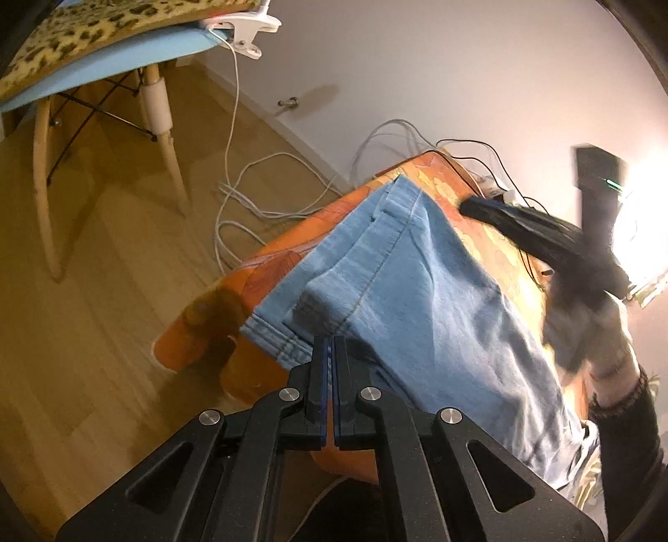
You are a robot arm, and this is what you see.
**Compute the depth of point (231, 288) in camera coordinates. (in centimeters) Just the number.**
14.0

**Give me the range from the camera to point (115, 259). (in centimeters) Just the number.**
37.9

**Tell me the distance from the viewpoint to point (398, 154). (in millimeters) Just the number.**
612

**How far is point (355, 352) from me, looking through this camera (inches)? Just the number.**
5.5

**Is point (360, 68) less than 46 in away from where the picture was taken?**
Yes

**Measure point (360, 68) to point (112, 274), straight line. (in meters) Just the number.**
0.764

